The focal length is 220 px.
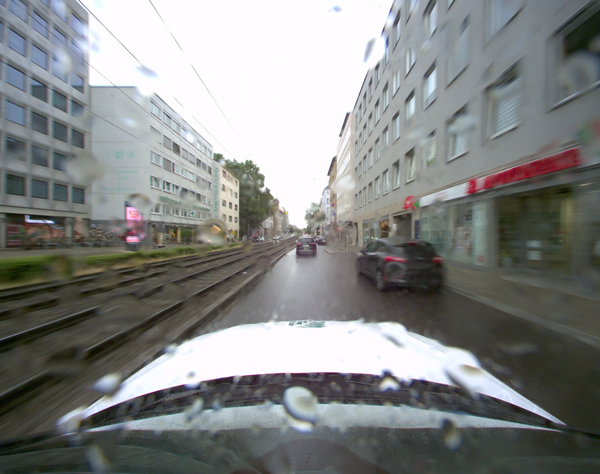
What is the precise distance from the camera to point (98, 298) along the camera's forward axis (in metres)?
5.88

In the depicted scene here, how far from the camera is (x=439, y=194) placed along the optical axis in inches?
408

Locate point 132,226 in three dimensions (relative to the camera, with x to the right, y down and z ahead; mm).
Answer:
(-16447, -924, 21520)

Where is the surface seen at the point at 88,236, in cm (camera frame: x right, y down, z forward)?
(-2714, 8, 2828)

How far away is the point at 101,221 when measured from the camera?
28.3m

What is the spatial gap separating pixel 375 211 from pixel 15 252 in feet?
98.6

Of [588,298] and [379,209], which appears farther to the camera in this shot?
[379,209]

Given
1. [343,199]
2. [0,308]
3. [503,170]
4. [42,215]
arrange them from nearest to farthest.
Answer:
[0,308] → [503,170] → [42,215] → [343,199]

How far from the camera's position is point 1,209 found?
19.9 metres

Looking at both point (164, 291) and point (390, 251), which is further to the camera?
point (164, 291)

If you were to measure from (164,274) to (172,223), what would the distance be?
28.0m

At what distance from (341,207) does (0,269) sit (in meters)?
35.9

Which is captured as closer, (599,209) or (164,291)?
(599,209)

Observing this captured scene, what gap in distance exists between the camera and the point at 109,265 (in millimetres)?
9864

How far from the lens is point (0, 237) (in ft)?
66.0

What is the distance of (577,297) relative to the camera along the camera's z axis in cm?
486

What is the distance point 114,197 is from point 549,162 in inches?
1482

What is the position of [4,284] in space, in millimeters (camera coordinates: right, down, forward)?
(-8373, 1349, 6264)

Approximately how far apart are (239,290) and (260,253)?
567 inches

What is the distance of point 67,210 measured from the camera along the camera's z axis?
83.8ft

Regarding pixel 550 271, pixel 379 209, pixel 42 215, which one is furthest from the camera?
pixel 42 215

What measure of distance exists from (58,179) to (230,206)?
31921mm

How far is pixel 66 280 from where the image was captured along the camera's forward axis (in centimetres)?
758
